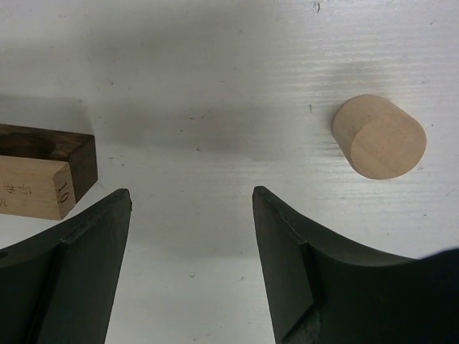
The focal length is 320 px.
Which way would a fan aimed from the pale cylinder at pixel column 382, row 142 at the dark brown cube at pixel column 2, row 138 push the air, right or left as seen by the camera?
Answer:
Left.
As a shutter curtain closes across the frame starting from the right, which is hidden last, the pale cylinder at pixel column 382, row 142 or the dark brown cube at pixel column 2, row 138?
Answer:
The dark brown cube.
